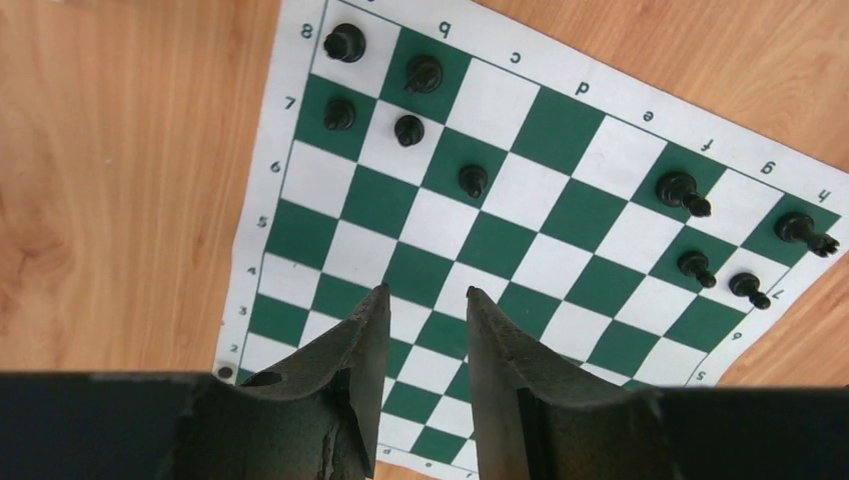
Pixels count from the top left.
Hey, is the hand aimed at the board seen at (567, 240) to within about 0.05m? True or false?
false
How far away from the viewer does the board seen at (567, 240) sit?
I'd say 0.255m.
